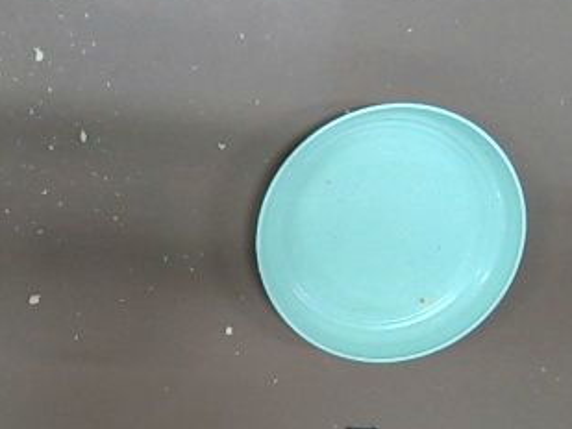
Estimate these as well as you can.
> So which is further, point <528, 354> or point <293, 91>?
Point <528, 354>.
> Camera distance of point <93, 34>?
48.4 cm.
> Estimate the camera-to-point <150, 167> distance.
51.8 cm.
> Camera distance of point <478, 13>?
52.9 cm.
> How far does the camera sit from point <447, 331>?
57.9 cm.
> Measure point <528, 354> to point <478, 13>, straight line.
27.5 cm.
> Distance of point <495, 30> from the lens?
53.4 cm.
